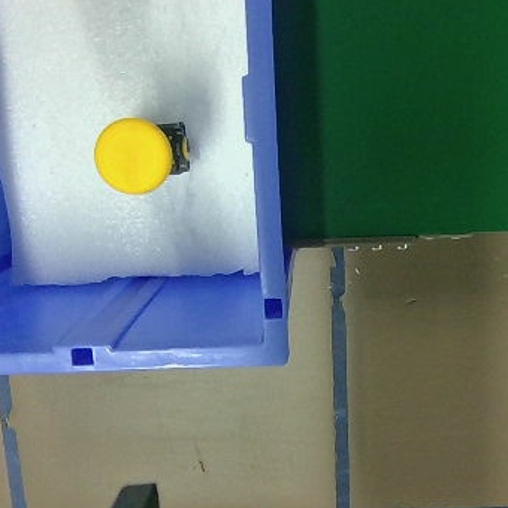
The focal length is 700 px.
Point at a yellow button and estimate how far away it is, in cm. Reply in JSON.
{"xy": [133, 150], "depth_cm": 35.0}
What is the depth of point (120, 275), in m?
0.449
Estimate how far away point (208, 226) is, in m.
0.441
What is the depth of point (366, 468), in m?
0.513
